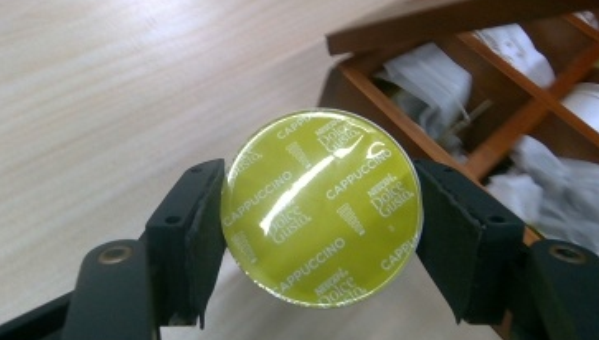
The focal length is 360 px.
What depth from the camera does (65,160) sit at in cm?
16.0

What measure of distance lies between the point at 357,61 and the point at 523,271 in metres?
0.102

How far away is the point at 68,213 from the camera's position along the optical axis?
0.150 m

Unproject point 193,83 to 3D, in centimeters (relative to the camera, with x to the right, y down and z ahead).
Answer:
(-5.8, -4.8, 19.3)

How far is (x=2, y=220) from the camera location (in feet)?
0.470

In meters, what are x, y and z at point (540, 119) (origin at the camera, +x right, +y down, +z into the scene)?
(0.102, -0.021, 0.155)

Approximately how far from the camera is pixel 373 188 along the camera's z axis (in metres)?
0.082

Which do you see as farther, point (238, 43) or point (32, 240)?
point (238, 43)

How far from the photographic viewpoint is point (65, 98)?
0.571 feet

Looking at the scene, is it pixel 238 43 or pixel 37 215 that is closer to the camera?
pixel 37 215

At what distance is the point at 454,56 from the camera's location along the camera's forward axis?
0.170 m

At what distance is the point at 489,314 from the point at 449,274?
1.0 cm

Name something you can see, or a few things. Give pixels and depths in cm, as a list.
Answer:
- round yellow-green coffee capsule [322,207]: 8.1 cm

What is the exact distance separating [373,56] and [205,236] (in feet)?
0.360

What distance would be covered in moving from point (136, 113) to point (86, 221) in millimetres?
59

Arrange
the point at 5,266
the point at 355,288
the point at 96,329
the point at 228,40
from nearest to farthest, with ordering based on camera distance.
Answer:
the point at 96,329
the point at 355,288
the point at 5,266
the point at 228,40

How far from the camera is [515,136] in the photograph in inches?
5.57

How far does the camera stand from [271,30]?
0.731 feet
